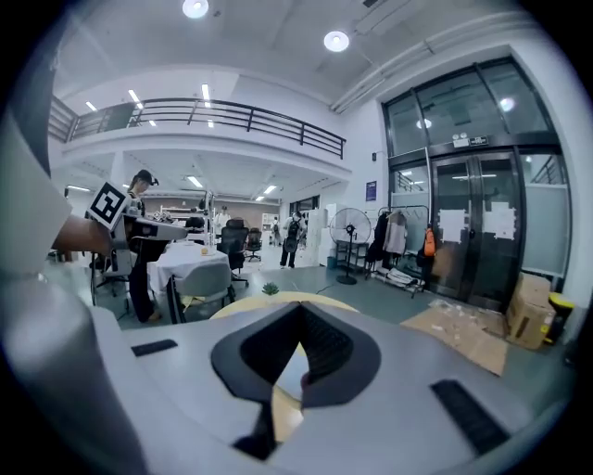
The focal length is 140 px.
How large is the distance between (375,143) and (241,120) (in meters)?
2.99

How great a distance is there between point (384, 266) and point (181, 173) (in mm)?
6044

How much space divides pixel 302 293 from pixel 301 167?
9.464ft

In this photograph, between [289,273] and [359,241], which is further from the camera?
[289,273]

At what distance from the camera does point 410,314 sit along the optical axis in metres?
1.39

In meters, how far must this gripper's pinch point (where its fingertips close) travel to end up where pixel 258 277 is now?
2.88

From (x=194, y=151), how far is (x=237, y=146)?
833 mm

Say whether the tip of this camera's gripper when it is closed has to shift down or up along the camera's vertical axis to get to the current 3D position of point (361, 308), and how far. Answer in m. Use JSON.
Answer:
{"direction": "down", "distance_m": 0.950}

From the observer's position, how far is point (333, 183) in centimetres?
402.5

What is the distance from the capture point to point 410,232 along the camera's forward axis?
7.376 feet

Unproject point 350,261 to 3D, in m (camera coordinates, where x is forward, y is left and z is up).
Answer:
(3.224, -1.184, -0.652)

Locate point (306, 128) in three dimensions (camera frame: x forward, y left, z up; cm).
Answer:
(300.7, -11.9, 263.7)

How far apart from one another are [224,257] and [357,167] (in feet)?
11.35

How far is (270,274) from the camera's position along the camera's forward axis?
3034mm

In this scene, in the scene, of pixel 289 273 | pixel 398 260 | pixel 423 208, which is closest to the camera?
pixel 423 208

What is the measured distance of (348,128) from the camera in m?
3.32

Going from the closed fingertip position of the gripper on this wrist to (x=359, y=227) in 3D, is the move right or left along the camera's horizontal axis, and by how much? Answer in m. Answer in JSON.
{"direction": "right", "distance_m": 1.125}

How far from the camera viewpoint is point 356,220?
102.29 inches

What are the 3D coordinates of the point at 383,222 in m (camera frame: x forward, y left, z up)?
(2.402, -1.532, 0.222)

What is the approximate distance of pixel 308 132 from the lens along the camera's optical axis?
3.02 metres

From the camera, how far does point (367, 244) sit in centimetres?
287.9

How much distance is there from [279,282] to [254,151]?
258.0 cm

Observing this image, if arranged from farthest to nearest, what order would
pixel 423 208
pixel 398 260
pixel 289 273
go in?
pixel 289 273 → pixel 398 260 → pixel 423 208

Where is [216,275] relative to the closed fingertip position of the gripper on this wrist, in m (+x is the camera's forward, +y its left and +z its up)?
(0.797, 0.612, -0.246)

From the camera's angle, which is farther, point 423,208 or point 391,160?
point 391,160

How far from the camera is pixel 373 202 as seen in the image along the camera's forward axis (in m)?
2.80
